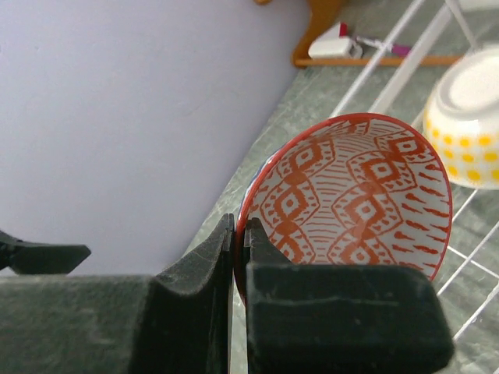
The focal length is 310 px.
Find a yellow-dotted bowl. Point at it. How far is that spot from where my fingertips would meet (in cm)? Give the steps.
Where the fingertips would meet: pixel (248, 219), depth ≈ 14.9 cm
Yellow-dotted bowl: pixel (461, 111), depth ≈ 21.7 cm
Forward = object depth - fingertip depth = 21.7 - 14.9 = 6.8 cm
Right of the fingertips ≈ 15.1 cm
Down from the fingertips ≈ -7.0 cm
Total distance = √(forward² + right² + down²) = √(6.8² + 15.1² + (-7.0)²) = 18.0 cm
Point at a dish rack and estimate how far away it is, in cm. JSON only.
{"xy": [425, 40], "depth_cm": 26.1}
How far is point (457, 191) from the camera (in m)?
0.29
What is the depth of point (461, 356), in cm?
23.6
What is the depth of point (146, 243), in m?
0.69
